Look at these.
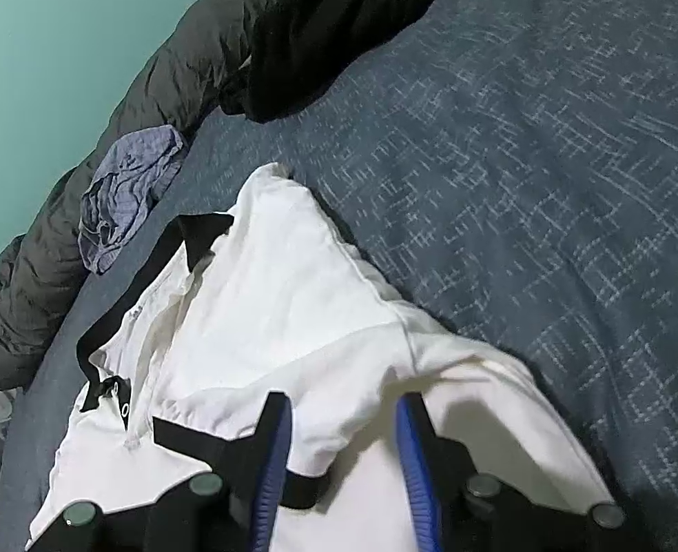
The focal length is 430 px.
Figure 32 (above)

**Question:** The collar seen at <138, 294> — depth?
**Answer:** Depth: 41.5 cm.

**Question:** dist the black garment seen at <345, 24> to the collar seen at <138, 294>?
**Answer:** Roughly 33.8 cm in a straight line.

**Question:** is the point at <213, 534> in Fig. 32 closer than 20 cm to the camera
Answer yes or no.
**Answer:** Yes.

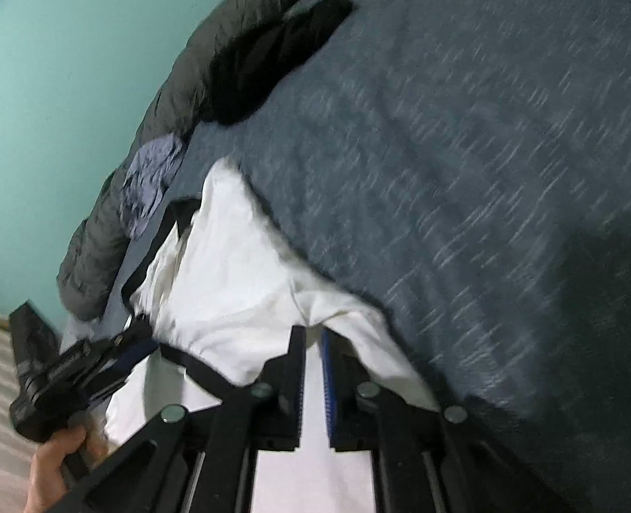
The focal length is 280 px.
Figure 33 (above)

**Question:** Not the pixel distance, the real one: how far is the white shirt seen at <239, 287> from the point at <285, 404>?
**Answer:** The distance is about 10.4 cm.

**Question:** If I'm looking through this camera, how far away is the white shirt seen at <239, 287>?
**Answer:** Depth: 17.2 cm.

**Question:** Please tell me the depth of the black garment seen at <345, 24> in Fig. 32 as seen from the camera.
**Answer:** Its depth is about 33.5 cm.

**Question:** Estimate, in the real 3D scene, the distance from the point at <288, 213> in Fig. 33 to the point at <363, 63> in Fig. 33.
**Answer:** Somewhere around 13.8 cm.

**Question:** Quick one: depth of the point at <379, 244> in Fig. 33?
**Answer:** The depth is 12.6 cm.

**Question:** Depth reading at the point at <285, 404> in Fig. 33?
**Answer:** Roughly 7.9 cm.

